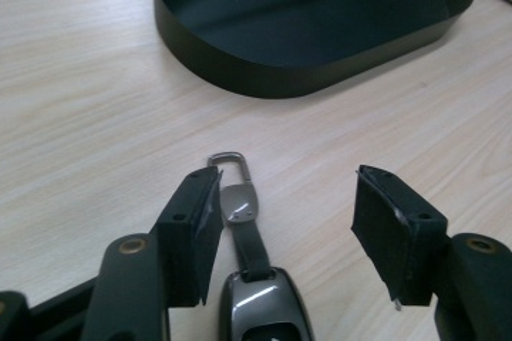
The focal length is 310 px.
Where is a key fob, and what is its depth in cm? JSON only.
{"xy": [263, 314], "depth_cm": 12.5}
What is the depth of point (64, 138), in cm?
16.0
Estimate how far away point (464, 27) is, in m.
0.298
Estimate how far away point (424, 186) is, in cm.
19.7
